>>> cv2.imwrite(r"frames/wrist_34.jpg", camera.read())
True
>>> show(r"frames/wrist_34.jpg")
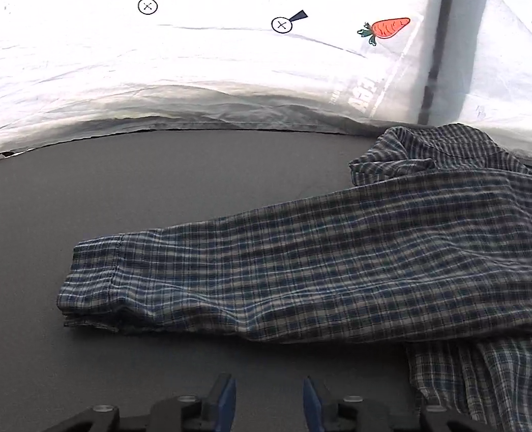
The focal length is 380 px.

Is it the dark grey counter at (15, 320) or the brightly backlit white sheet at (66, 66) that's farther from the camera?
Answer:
I'd go with the brightly backlit white sheet.
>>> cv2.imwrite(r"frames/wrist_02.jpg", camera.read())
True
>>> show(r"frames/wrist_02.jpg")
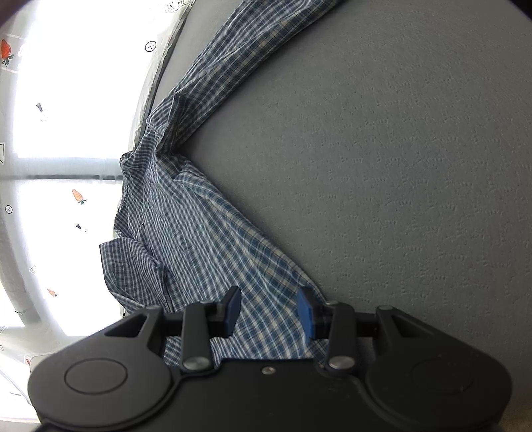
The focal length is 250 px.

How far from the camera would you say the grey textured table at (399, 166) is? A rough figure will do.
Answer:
Close to 11 centimeters.
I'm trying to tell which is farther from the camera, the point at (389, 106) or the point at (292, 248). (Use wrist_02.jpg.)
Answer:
Probably the point at (292, 248).
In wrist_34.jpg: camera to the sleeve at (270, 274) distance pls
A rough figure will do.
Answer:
The camera is 26 centimeters from the sleeve at (270, 274).
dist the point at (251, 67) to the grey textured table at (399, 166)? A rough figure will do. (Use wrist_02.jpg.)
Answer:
Somewhere around 15 centimeters.
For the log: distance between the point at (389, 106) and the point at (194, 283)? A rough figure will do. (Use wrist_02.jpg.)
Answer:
26 centimeters
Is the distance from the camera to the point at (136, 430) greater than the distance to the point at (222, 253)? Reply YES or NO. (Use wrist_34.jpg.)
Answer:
NO
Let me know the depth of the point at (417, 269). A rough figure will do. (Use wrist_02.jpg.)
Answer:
10 centimeters.
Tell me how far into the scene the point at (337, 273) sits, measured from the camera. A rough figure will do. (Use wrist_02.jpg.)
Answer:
Roughly 13 centimeters.
